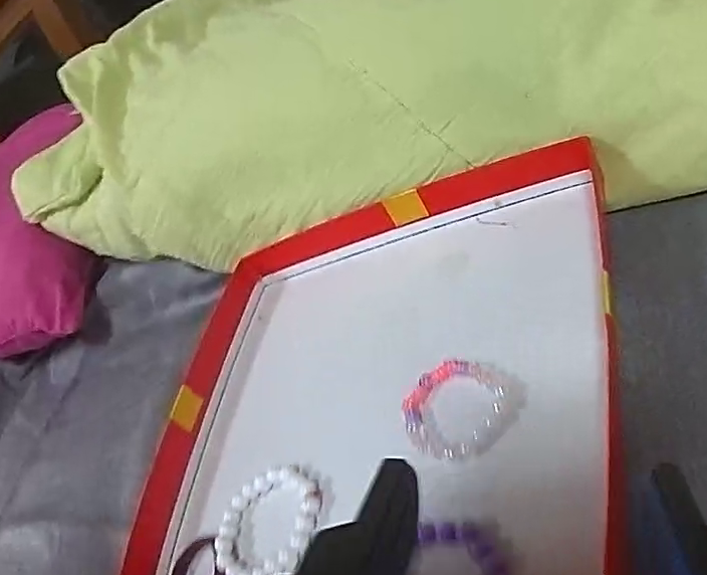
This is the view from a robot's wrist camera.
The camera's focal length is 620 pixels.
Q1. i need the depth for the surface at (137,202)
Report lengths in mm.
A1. Approximately 459 mm.

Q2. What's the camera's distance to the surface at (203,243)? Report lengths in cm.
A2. Around 46.4 cm.

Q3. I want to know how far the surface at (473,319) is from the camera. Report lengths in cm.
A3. 30.9 cm, roughly.

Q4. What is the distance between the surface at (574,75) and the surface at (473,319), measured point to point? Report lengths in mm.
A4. Approximately 147 mm.

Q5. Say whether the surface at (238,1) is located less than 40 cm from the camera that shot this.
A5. no

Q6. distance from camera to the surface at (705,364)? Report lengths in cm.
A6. Depth: 22.3 cm.

